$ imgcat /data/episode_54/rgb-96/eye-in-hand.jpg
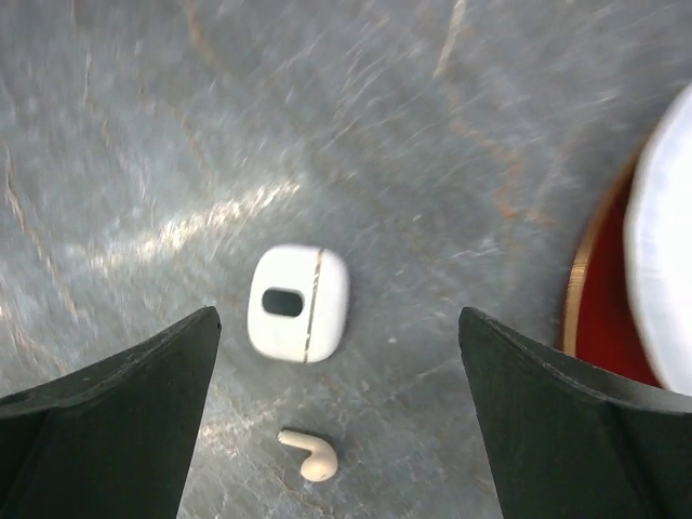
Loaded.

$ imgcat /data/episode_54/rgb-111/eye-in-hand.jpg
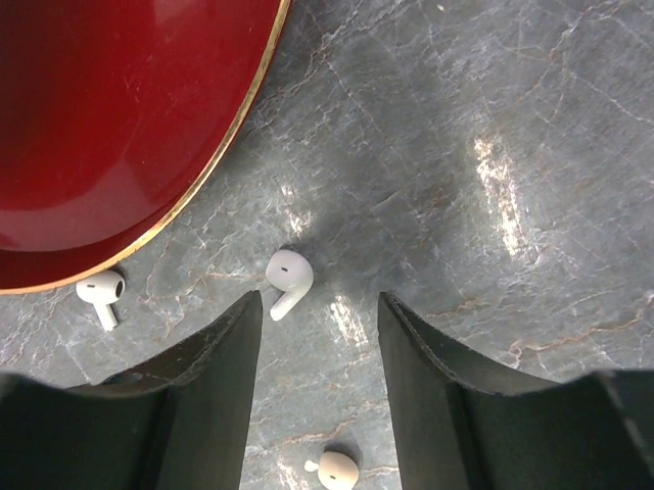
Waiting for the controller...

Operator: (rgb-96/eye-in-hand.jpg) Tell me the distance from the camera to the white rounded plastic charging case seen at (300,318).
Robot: 7.4 inches
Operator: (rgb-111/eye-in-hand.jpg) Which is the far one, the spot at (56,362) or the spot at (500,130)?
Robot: The spot at (56,362)
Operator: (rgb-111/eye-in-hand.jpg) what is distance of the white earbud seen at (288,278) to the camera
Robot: 6.1 inches
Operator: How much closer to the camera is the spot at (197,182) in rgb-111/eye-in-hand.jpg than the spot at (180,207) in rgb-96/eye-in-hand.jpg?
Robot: 3.4 inches
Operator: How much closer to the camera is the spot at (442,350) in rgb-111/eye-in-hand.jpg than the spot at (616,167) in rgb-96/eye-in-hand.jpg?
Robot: 5.0 inches
